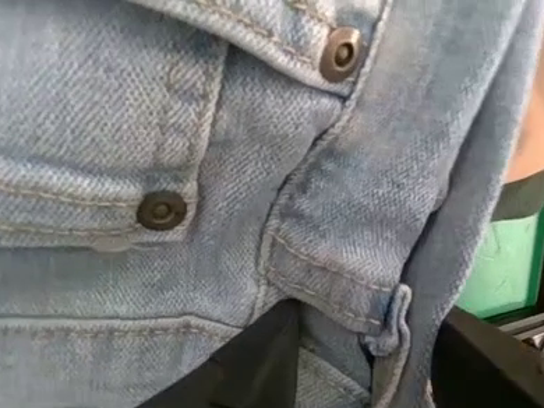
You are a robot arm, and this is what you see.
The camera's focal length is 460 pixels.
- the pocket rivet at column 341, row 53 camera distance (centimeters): 9.8
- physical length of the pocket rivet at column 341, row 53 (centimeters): 1.2
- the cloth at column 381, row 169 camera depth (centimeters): 10.1
